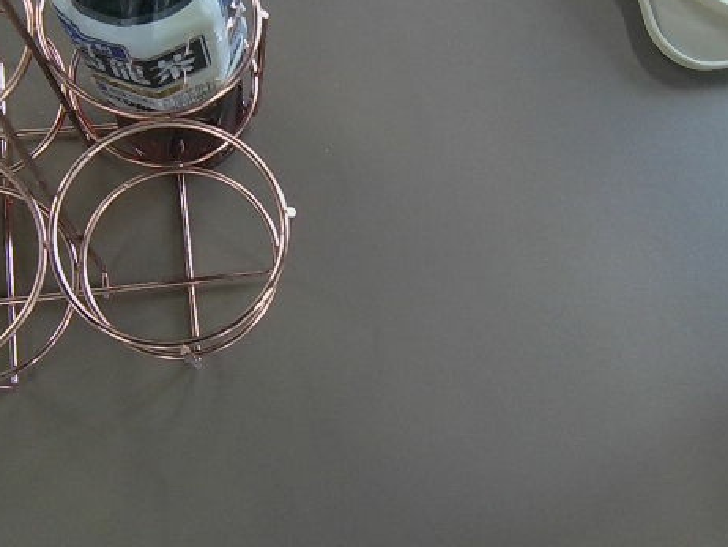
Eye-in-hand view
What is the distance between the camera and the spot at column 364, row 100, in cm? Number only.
41.2
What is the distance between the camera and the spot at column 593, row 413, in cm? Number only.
40.2
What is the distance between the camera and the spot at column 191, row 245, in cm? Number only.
38.0
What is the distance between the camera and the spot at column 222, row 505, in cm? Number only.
36.1
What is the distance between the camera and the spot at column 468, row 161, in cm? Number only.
41.7
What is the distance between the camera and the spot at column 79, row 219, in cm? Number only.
37.2
